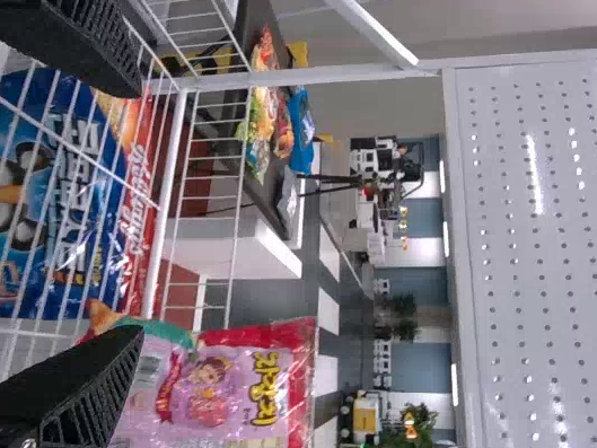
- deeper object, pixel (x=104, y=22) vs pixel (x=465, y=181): pixel (x=465, y=181)
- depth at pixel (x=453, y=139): 49.2 cm
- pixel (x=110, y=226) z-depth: 48.8 cm
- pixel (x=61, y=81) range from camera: 47.0 cm
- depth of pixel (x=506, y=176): 46.4 cm
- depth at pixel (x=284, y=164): 172.3 cm
